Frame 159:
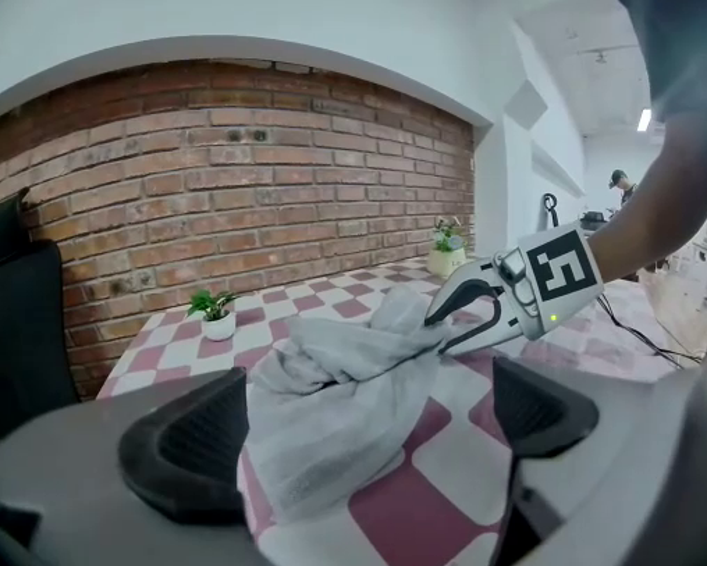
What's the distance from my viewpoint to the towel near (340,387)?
9.2 inches

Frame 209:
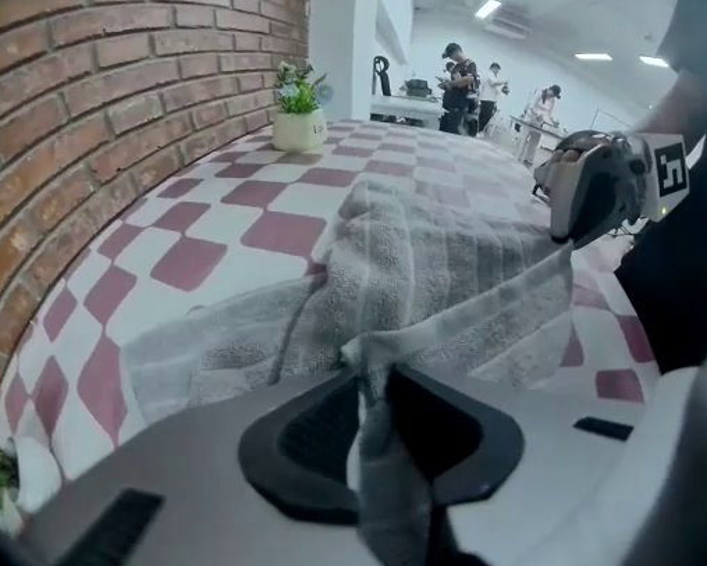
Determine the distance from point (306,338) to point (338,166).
12.1 inches

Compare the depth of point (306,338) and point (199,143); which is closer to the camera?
point (306,338)

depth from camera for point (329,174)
12.1 inches

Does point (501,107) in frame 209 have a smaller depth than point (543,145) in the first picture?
no

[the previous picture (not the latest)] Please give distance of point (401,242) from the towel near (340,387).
27.0 inches

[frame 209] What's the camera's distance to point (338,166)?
13.0 inches

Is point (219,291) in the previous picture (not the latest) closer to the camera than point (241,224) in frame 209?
no

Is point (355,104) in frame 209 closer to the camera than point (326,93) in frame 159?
no

